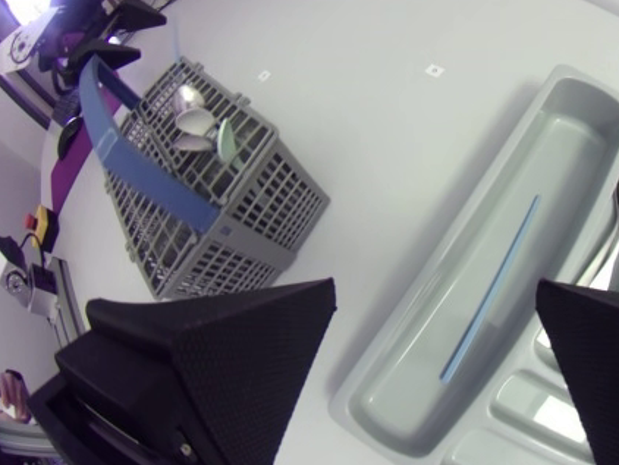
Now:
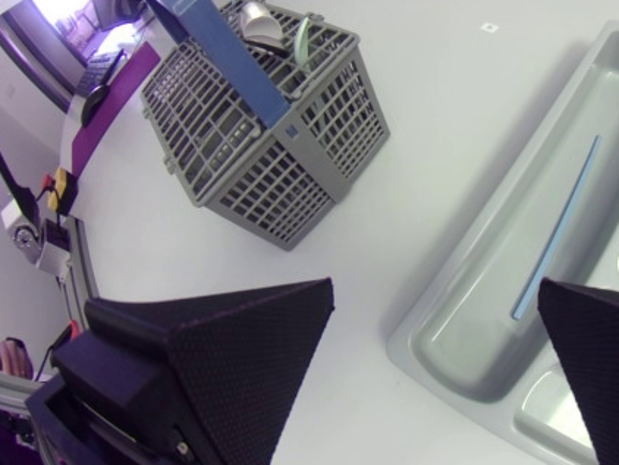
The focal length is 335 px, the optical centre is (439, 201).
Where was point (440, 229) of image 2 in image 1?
[376, 297]
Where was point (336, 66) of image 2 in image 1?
[259, 164]
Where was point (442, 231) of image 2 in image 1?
[378, 298]
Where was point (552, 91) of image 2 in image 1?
[493, 145]
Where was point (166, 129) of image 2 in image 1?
[124, 213]
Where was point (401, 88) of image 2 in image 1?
[342, 146]
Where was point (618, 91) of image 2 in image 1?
[565, 139]
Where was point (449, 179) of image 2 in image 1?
[385, 247]
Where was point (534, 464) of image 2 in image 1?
out of view
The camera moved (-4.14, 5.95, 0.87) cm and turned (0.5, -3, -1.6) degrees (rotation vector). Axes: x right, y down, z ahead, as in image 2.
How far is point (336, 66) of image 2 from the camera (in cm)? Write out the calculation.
Match in image 1: (259, 164)
Lens distortion: too large to triangulate
Depth by eye ≈ 19.1 cm
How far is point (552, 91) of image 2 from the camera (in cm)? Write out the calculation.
Match in image 1: (493, 145)
Lens distortion: too large to triangulate
Depth by eye ≈ 30.4 cm
